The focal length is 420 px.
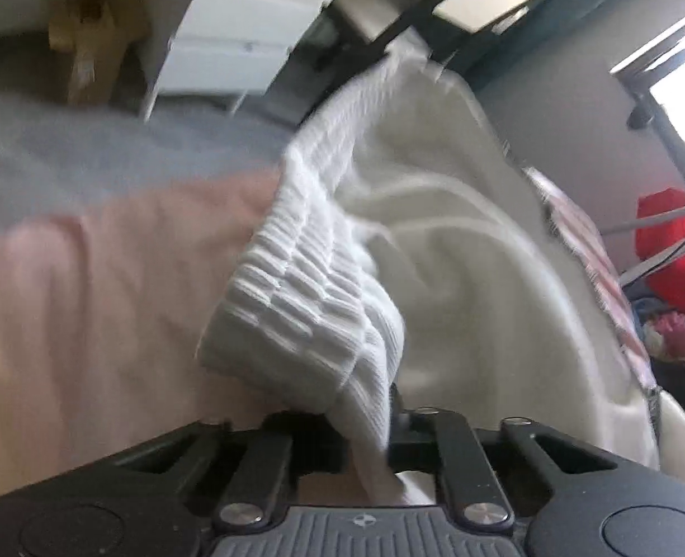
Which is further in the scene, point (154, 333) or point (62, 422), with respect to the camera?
point (154, 333)

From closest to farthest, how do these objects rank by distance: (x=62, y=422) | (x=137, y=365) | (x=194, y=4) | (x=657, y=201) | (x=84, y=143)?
(x=62, y=422), (x=137, y=365), (x=194, y=4), (x=84, y=143), (x=657, y=201)

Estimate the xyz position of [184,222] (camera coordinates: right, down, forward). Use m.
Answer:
(-0.092, -0.033, 0.229)

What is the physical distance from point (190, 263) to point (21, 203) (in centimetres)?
84.8

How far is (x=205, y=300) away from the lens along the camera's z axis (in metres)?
0.209

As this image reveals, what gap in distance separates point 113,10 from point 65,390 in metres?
1.142

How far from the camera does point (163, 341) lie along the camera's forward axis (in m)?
0.187

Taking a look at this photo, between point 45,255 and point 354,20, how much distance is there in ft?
3.840

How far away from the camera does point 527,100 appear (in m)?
1.485

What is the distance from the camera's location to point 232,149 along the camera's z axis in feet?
3.732

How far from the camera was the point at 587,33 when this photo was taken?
1.233m

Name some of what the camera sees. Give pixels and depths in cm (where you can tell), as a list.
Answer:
- white knit garment (474,261)
- pastel bed sheet (55,322): 16.3 cm

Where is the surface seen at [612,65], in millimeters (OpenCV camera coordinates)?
(1040, -852, 1218)

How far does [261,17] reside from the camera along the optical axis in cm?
85.3

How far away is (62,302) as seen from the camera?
16.9 cm

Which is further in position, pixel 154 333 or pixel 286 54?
pixel 286 54

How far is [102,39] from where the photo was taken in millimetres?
750

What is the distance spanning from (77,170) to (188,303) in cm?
89.8
